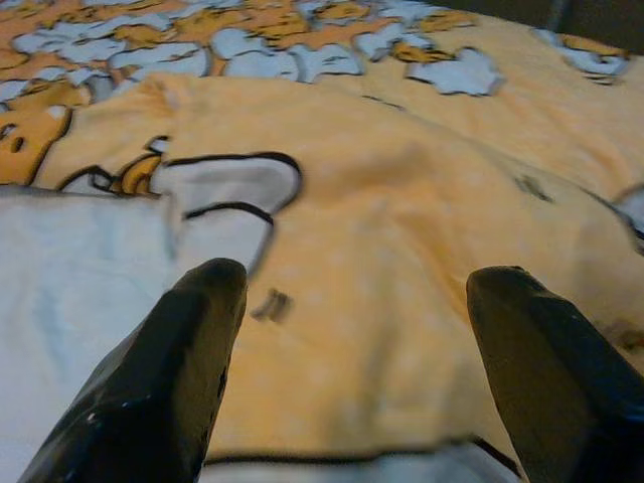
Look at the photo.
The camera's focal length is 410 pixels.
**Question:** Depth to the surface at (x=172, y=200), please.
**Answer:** About 12.0 inches

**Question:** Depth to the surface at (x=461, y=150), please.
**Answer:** About 11.1 inches

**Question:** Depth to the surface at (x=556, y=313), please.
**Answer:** About 2.8 inches

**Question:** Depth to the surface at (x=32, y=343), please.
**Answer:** About 9.1 inches

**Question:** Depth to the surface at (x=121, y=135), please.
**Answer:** About 13.6 inches

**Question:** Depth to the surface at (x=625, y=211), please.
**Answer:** About 13.6 inches

